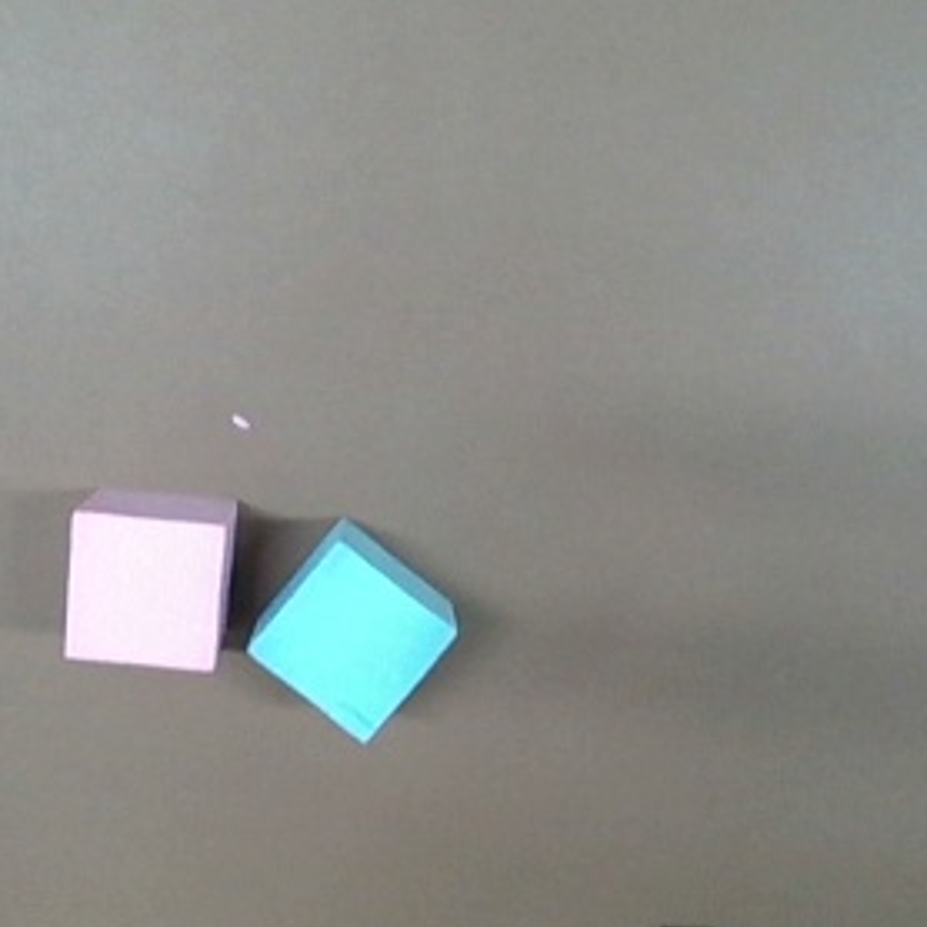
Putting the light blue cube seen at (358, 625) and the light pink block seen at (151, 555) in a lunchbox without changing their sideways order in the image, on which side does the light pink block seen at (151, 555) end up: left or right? left
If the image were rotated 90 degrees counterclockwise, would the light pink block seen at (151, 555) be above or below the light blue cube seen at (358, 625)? below
